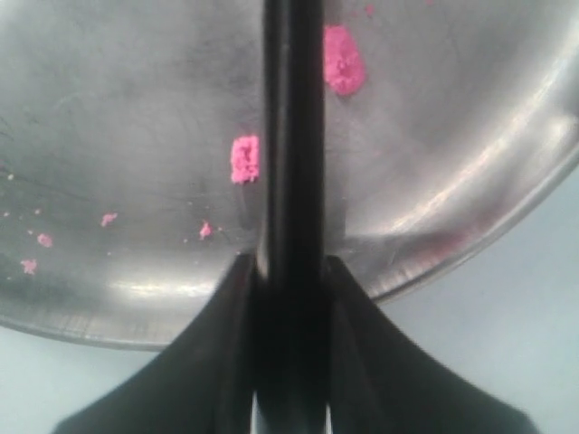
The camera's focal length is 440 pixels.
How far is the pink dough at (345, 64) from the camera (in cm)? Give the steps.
Actual size ≈ 1.8 cm
Opposite edges: (345, 27), (345, 95)
Size in the image = 95 − 27 = 68 px
Distance = focal length × actual size ÷ size in the image = 440 × 1.8 ÷ 68 = 11.6 cm
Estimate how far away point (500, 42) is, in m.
0.127
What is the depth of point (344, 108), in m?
0.131
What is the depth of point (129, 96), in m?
0.128
